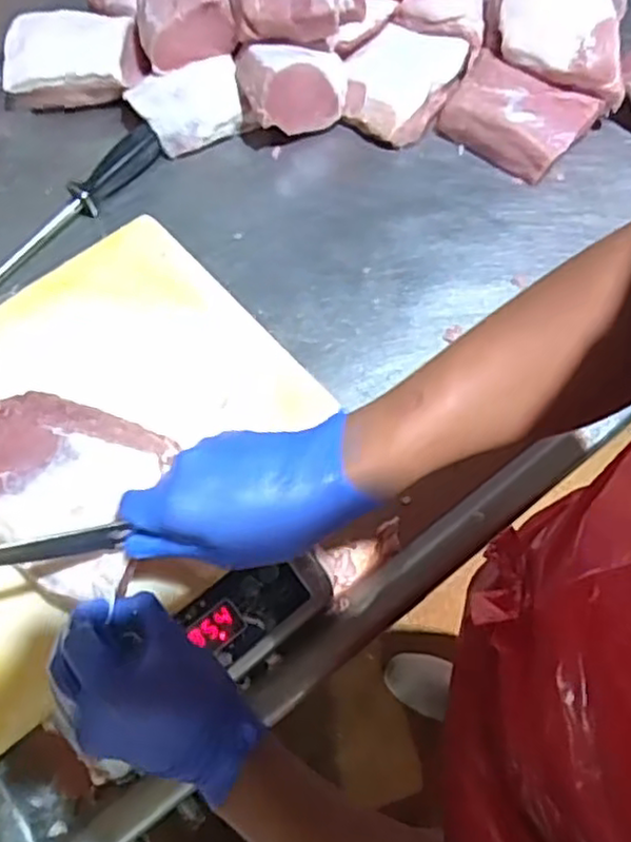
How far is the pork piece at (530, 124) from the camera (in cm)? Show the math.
Endpoints: (456, 83), (573, 145)
Real span ≈ 15.0 cm
Apparent span = √((573 − 456)² + (145 − 83)²) = 132 px
Focal length ≈ 720 px
Distance = focal length × real span / apparent span = 720 × 15.0 / 132 = 81.8 cm
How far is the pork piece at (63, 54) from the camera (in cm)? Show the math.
Endpoints: (0, 63), (143, 64)
Real span ≈ 17.9 cm
Apparent span = √((143 − 0)² + (64 − 63)²) = 143 px
Distance = focal length × real span / apparent span = 720 × 17.9 / 143 = 90.1 cm
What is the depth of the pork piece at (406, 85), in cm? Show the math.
Endpoints: (450, 35), (383, 145)
Real span ≈ 15.4 cm
Apparent span = √((450 − 383)² + (145 − 35)²) = 129 px
Distance = focal length × real span / apparent span = 720 × 15.4 / 129 = 86.0 cm
